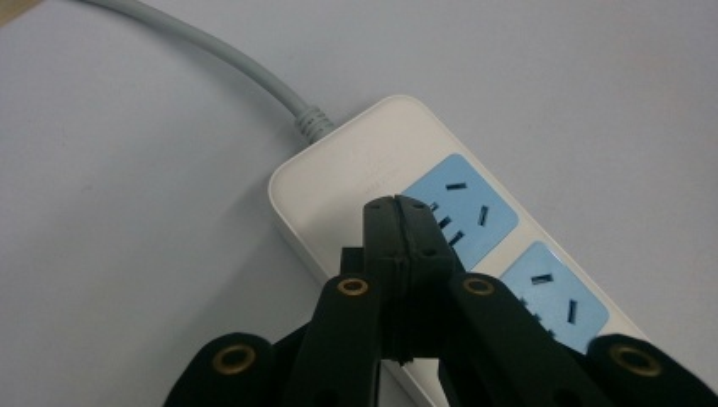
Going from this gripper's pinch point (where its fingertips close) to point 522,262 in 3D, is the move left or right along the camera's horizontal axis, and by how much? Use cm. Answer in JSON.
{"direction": "right", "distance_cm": 4.6}

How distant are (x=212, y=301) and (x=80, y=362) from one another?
45 mm

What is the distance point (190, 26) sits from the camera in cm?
16.2

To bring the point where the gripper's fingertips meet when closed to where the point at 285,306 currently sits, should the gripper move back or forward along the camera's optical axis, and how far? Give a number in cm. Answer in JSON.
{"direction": "forward", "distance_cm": 2.3}

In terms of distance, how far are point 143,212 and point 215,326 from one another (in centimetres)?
5.3

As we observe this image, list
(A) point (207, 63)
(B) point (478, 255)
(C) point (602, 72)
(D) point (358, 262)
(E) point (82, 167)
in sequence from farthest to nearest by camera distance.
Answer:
(C) point (602, 72) > (A) point (207, 63) > (E) point (82, 167) > (B) point (478, 255) > (D) point (358, 262)

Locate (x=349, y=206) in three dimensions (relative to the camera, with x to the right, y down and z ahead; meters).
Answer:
(-0.003, 0.001, 0.123)

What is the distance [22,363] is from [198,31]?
13.9cm

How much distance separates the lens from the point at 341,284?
0.236 feet

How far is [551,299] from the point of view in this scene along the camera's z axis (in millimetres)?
121

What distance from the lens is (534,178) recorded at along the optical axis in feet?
0.566

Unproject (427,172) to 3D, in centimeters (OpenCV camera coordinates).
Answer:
(2.4, -1.1, 13.1)

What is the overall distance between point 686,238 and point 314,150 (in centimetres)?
18.1

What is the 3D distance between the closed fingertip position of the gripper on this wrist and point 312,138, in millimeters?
52

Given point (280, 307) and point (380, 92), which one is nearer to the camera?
point (280, 307)

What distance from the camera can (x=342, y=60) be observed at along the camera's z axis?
180 mm

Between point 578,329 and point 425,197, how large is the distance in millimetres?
65

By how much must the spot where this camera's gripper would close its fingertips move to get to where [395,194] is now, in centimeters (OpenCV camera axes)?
(0.3, -1.1, 1.2)

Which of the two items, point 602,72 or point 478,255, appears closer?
point 478,255

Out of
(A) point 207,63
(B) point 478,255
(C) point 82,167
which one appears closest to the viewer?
(B) point 478,255

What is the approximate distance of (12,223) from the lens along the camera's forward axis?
133mm

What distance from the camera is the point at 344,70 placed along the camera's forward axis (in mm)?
178

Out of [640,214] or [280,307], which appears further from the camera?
[640,214]

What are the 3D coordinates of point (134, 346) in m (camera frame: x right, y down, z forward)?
(-0.077, 0.049, 0.125)

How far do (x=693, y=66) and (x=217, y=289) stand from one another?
11.21 inches

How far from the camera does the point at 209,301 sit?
0.134 m

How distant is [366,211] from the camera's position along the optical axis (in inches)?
4.09
